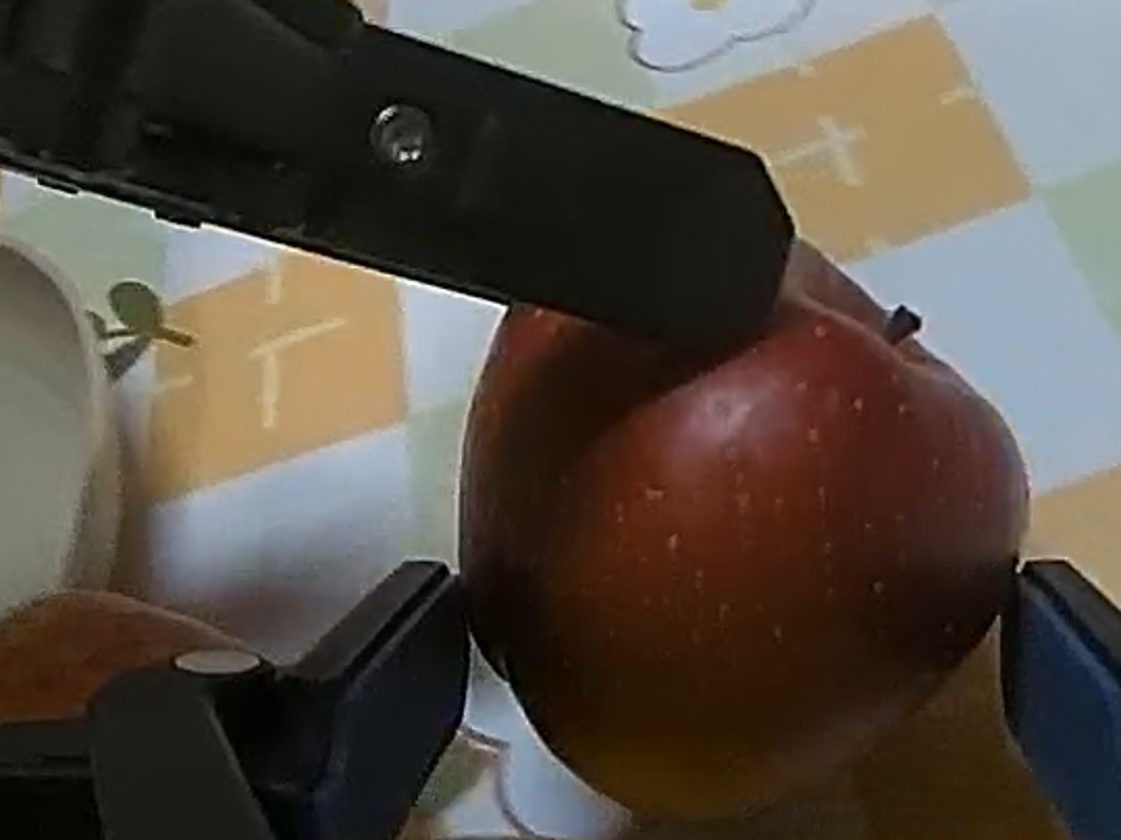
Printed on a clear overhead transparency and flipped over, which side of the apple would the orange-brown fruit seen at (50, 668) show up on, right or left?
Answer:
right
If your gaze crosses the photo side to side and lands on the orange-brown fruit seen at (50, 668) later than the apple, which edge is it heading toward, left or right?
Answer:
left
